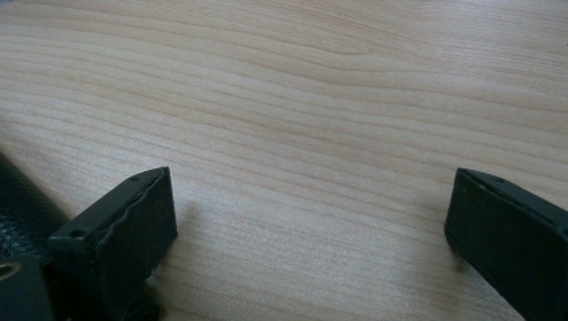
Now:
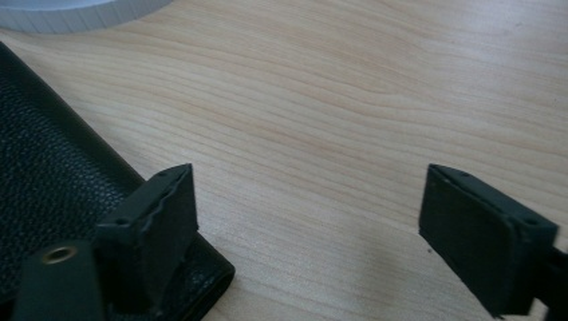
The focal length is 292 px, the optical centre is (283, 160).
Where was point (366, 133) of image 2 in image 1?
[334, 106]
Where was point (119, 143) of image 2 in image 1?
[24, 146]
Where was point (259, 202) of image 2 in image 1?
[198, 207]
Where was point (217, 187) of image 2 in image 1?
hidden
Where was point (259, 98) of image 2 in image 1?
[200, 73]
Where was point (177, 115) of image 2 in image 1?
[98, 104]
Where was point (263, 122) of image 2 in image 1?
[205, 103]
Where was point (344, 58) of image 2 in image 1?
[307, 14]
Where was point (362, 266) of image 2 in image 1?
[330, 281]
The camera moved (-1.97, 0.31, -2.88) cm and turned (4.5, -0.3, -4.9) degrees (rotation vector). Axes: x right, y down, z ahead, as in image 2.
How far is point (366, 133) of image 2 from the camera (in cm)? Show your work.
Match in image 1: (334, 106)
Lens distortion: small
Without the rotation = (334, 106) rotated by (-4.5, 0.3, 4.9) degrees = (338, 134)
Parallax in x = 338 − 366 = -28 px
Pixels from centre = 338 − 283 = 55 px
Depth = (focal length × move right − pixels from centre × move ahead) / parallax = (292 × (-1.97) − 55 × (-2.88)) / (-28) = (-575.24 − (-158.4)) / (-28) = -416.84 / (-28) = 14.9 cm
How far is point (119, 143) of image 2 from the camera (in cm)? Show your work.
Match in image 1: (24, 146)
Lens distortion: small
Without the rotation = (24, 146) rotated by (-4.5, 0.3, 4.9) degrees = (29, 147)
Parallax in x = 29 − 119 = -90 px
Pixels from centre = 29 − 283 = -254 px
Depth = (focal length × move right − pixels from centre × move ahead) / parallax = (292 × (-1.97) − (-254) × (-2.88)) / (-90) = (-575.24 − 731.52) / (-90) = -1306.76 / (-90) = 14.5 cm
